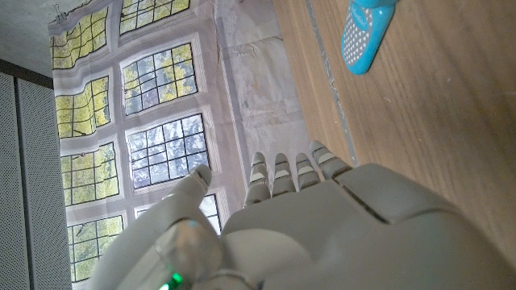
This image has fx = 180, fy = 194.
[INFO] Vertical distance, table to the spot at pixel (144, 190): 52 centimetres
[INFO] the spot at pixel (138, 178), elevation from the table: 54 centimetres
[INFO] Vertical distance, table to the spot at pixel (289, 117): 4 centimetres
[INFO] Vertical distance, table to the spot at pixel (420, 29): 0 centimetres
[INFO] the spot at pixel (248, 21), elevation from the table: 8 centimetres
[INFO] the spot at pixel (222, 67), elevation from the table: 20 centimetres
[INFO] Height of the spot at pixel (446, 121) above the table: 0 centimetres
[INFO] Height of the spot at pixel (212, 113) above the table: 26 centimetres
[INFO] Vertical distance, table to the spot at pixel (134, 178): 55 centimetres
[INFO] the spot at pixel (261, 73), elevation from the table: 9 centimetres
